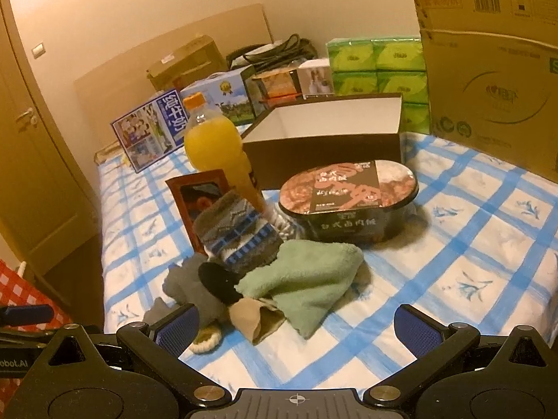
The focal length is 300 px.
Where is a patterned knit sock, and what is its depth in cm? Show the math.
Pixel: (231, 229)
Endpoints: (216, 257), (259, 214)
Size in pixels = √((259 − 216)² + (257 − 214)²) = 61 px
Actual size ≈ 9.0 cm
Distance = focal length × actual size / size in pixels = 300 × 9.0 / 61 = 44.3 cm
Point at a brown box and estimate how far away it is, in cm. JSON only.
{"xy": [191, 63], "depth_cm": 141.9}
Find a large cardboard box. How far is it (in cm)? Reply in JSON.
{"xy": [512, 46], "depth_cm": 34.6}
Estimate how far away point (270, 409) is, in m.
0.05
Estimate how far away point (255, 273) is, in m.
0.41
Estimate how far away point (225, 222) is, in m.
0.42
